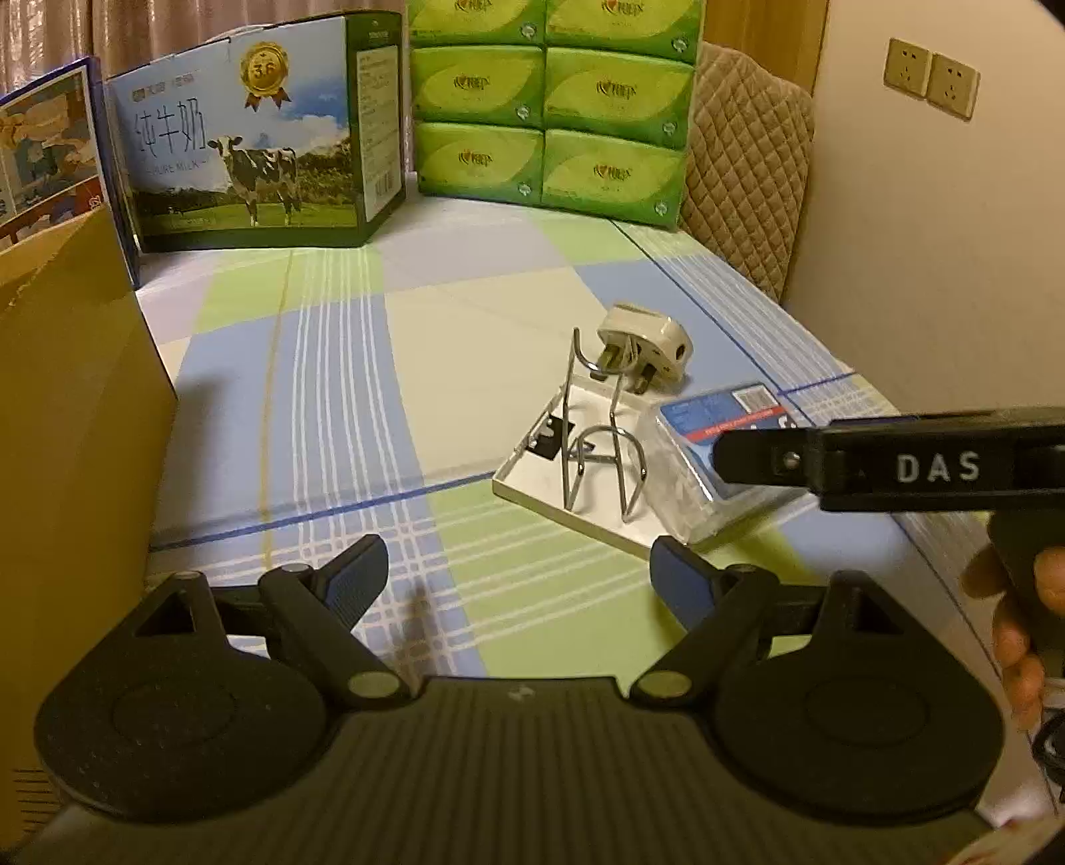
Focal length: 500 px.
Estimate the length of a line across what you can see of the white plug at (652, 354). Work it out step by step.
Real size ~ 5.1 cm
Endpoints: (598, 335), (685, 366)
Apparent size = sqrt((685 - 598)**2 + (366 - 335)**2) = 92 px
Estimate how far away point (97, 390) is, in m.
0.151
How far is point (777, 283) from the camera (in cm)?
76.4
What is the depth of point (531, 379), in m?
0.274
